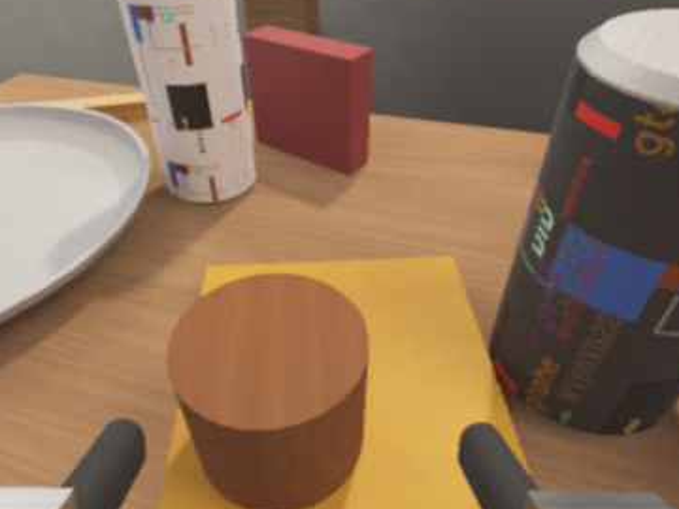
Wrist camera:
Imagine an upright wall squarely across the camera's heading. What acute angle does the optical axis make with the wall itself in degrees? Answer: 50
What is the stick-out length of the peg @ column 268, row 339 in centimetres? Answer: 5
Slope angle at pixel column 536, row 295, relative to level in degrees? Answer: 90
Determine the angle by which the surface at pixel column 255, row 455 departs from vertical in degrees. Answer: 0
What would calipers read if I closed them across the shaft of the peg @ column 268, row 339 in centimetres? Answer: 5
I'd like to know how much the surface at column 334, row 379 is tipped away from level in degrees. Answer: 0
